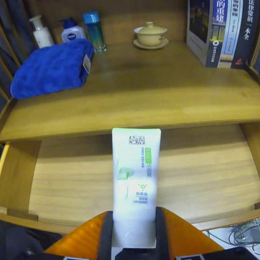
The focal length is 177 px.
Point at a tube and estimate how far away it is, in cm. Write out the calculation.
Pixel: (136, 180)
Opposite edges: (113, 188), (156, 188)
Span in the image = 156 − 113 = 43 px
Physical span ≈ 3.4 cm
Depth = focal length × physical span / span in the image = 177 × 3.4 / 43 = 14.0 cm
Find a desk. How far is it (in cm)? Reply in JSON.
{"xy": [162, 98], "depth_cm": 29.9}
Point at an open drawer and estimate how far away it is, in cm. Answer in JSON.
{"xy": [216, 173], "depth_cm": 34.3}
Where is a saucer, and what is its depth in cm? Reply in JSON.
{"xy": [151, 46], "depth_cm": 39.6}
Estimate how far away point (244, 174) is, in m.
0.334
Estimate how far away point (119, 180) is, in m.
0.135
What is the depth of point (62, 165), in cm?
37.7
